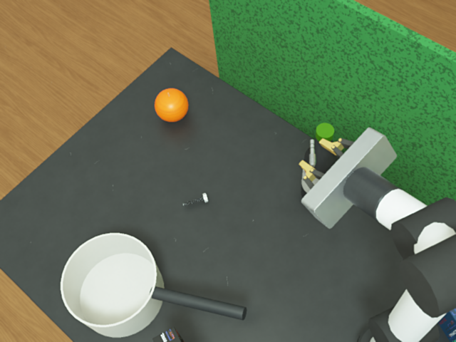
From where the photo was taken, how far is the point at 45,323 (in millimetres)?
1855

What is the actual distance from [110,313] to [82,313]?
0.169 ft

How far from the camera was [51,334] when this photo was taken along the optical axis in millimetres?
1836

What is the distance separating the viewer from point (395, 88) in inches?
44.07

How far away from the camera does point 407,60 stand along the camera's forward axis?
1039 mm

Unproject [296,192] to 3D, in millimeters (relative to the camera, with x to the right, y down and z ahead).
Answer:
(140, 43, 1114)

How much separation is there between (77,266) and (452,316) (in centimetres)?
66.6

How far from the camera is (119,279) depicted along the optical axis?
3.433 feet

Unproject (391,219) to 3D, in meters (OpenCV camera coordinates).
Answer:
(0.208, 0.061, 0.689)

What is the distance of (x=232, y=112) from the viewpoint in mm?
1221

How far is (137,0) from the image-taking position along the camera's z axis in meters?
2.573

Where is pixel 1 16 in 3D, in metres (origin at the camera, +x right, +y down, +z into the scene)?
(-1.085, -0.741, 2.588)

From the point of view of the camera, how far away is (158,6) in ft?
8.350

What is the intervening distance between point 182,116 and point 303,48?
319mm

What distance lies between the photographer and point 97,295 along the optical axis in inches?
40.73

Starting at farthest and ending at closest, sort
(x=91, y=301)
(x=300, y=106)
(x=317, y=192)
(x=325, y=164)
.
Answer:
(x=300, y=106) → (x=91, y=301) → (x=325, y=164) → (x=317, y=192)

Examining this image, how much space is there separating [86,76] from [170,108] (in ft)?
4.367

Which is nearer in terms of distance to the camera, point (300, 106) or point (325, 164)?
point (325, 164)

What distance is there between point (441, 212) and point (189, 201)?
1.861ft

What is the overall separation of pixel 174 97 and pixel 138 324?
47.9 centimetres

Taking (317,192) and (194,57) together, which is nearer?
(317,192)

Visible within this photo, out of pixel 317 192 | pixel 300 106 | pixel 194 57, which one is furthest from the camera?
pixel 194 57
